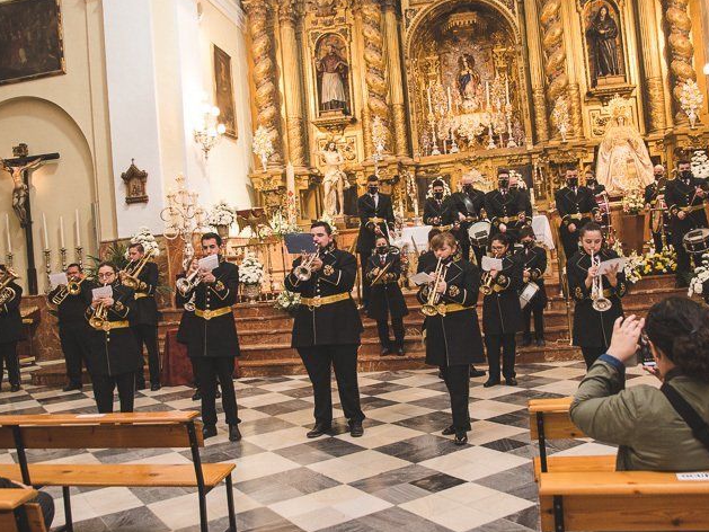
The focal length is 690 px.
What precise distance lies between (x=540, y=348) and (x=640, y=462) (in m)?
6.99

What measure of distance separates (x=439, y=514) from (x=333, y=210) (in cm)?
1153

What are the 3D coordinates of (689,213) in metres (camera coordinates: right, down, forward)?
(4.96, -0.78, 10.06)

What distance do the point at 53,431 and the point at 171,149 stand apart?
9951 millimetres

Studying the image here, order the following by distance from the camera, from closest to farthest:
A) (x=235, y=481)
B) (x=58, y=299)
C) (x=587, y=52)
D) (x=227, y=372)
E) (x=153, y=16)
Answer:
(x=235, y=481) < (x=227, y=372) < (x=58, y=299) < (x=153, y=16) < (x=587, y=52)

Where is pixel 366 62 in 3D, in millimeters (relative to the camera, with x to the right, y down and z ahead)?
(300, -4867, 16444)

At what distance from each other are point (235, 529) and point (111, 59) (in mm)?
11448

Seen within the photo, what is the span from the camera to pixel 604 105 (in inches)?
615

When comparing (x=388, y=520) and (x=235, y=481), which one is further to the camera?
(x=235, y=481)

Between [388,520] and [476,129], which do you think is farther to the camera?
[476,129]

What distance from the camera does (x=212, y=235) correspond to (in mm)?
6767

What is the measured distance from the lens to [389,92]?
54.3ft

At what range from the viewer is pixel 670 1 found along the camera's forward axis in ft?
49.2

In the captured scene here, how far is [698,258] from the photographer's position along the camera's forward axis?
31.9 feet

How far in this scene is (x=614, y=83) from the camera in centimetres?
1544

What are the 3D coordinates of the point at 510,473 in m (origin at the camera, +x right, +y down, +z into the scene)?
(1.08, 1.45, 4.80)

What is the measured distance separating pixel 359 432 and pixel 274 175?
1095cm

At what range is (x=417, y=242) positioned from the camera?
12.4 m

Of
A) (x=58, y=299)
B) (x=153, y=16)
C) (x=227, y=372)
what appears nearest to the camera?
(x=227, y=372)

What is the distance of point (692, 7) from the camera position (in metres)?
15.2

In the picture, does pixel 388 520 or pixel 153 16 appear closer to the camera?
pixel 388 520

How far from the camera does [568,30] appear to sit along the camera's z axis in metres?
15.8

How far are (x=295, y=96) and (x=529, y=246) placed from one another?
32.0 feet
